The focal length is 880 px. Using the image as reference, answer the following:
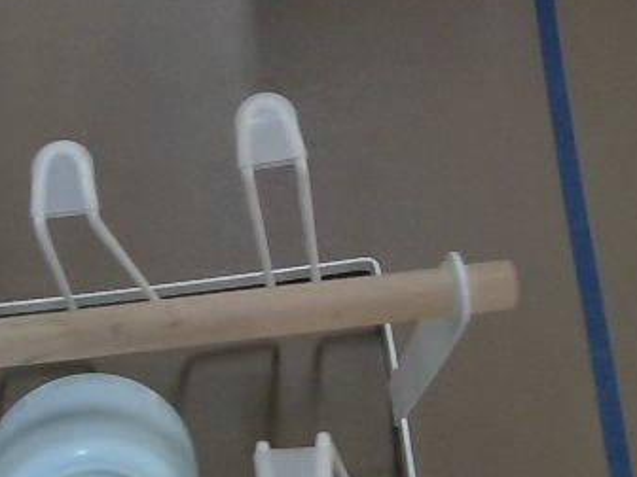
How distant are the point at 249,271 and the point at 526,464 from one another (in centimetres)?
15.1

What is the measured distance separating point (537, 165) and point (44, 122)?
9.78 inches

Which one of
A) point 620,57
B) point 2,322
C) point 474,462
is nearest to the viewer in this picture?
point 2,322

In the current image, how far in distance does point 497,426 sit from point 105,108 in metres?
0.248

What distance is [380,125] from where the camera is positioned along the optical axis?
449 millimetres

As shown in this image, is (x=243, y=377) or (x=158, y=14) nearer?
(x=243, y=377)

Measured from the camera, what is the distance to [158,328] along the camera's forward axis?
22.7cm

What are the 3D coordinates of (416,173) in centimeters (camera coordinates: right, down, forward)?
(4.7, -3.2, 44.0)

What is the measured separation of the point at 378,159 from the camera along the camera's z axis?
442 mm

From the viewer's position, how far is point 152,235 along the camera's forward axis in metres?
0.425

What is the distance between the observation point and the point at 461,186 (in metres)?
0.438

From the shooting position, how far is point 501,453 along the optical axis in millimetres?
393

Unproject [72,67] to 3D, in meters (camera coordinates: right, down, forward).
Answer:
(-0.130, -0.091, 0.457)

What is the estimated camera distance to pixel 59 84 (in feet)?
1.486

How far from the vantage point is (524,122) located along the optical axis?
45.1cm

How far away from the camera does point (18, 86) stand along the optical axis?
452 mm

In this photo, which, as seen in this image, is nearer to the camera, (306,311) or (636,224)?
(306,311)

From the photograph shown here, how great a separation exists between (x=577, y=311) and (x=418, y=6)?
178 millimetres

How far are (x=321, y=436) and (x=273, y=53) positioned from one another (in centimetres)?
26.7

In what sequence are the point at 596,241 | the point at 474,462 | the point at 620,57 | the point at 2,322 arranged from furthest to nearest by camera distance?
the point at 620,57, the point at 596,241, the point at 474,462, the point at 2,322

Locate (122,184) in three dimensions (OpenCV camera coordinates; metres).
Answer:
(-0.098, -0.027, 0.434)

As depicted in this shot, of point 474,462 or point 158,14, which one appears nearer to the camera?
point 474,462

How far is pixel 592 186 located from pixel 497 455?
0.456ft
